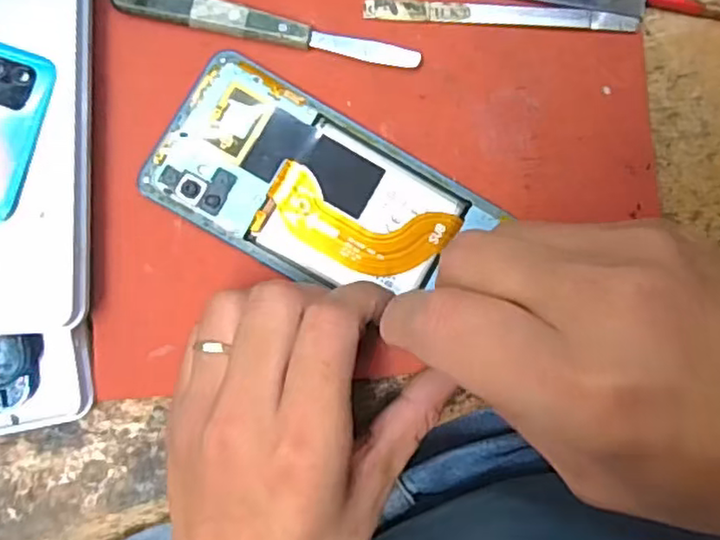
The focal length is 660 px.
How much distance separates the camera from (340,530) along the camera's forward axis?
0.252m

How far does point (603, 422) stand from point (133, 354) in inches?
8.12

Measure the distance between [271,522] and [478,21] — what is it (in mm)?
226

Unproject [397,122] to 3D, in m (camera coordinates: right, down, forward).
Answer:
(0.017, -0.067, 0.296)

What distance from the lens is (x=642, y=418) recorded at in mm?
153

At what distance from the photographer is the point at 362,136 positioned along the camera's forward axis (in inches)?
11.35

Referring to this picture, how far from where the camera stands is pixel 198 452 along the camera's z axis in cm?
24.2

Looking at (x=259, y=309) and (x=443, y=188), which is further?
(x=443, y=188)

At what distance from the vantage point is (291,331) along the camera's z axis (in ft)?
0.799

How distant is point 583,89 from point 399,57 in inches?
3.50

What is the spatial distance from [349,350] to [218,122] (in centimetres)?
11.8

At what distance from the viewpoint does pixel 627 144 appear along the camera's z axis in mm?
301

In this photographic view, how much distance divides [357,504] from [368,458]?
0.017 m

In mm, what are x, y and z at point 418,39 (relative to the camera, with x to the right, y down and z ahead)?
(27, -106, 294)

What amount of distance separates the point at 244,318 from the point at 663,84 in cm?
22.6

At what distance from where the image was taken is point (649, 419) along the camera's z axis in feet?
0.503

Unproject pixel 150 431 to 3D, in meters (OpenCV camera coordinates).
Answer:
(-0.089, 0.068, 0.295)

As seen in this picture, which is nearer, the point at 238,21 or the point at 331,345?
the point at 331,345

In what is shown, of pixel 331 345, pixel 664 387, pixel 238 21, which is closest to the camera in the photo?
pixel 664 387

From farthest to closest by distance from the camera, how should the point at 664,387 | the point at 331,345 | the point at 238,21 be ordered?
the point at 238,21, the point at 331,345, the point at 664,387

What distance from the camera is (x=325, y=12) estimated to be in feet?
0.953

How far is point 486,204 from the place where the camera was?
29.2cm

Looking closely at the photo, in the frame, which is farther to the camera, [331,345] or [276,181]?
[276,181]
